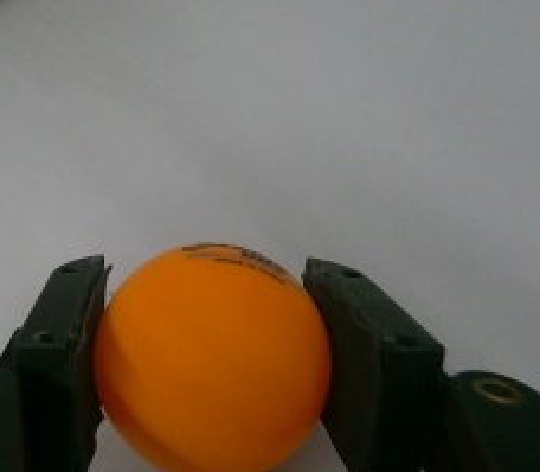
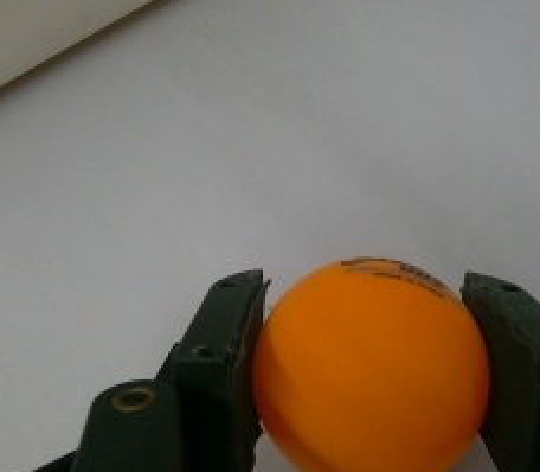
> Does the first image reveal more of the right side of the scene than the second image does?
yes
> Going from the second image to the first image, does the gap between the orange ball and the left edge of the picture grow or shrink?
shrink
